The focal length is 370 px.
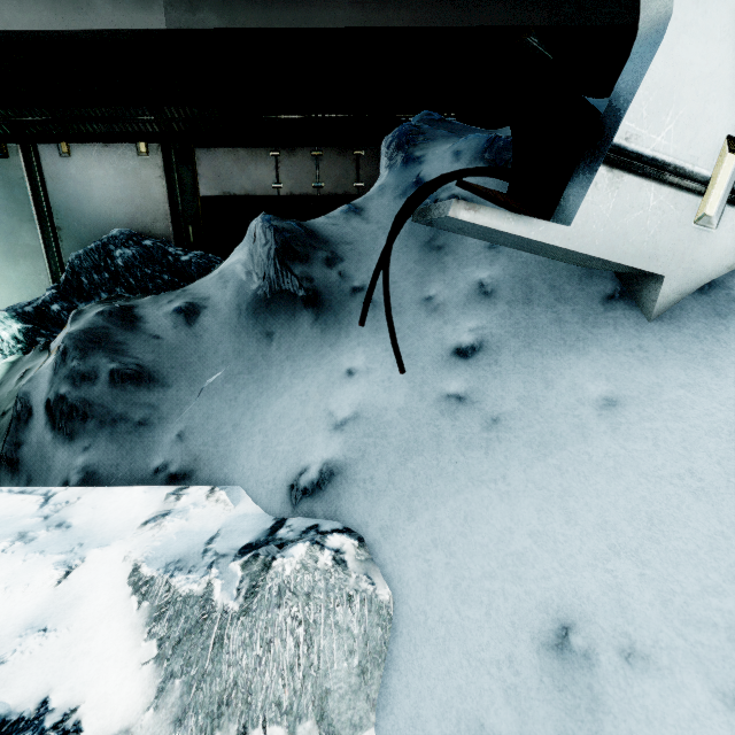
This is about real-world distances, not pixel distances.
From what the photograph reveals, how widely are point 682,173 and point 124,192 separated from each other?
5.82 metres

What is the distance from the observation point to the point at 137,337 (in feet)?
8.14

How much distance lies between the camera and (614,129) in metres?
1.06

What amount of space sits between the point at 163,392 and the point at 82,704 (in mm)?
1556

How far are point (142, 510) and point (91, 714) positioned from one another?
0.73m

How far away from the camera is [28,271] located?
511 centimetres

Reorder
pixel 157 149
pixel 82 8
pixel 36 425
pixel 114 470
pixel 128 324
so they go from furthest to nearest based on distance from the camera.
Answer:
pixel 157 149 > pixel 82 8 > pixel 128 324 > pixel 36 425 > pixel 114 470

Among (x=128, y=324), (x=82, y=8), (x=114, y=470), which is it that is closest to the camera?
(x=114, y=470)

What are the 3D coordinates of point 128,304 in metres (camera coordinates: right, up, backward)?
(-1.77, 0.46, -2.72)

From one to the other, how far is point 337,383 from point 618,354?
116cm

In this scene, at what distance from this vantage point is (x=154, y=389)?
2.21 meters

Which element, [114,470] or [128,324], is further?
[128,324]

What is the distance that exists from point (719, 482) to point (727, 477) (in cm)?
3

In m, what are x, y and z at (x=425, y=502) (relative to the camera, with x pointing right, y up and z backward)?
(0.19, -0.45, -1.23)

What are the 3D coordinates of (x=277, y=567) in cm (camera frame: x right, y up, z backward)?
(-25, -56, -103)

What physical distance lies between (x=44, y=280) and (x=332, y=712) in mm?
6485

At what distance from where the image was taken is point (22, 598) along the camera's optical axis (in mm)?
1122

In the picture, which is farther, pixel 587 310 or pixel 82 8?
pixel 82 8

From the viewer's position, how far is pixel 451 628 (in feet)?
3.15

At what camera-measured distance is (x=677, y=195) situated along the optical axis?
117 cm

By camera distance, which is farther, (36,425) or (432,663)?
(36,425)

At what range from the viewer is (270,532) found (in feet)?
4.25

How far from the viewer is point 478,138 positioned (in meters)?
2.27
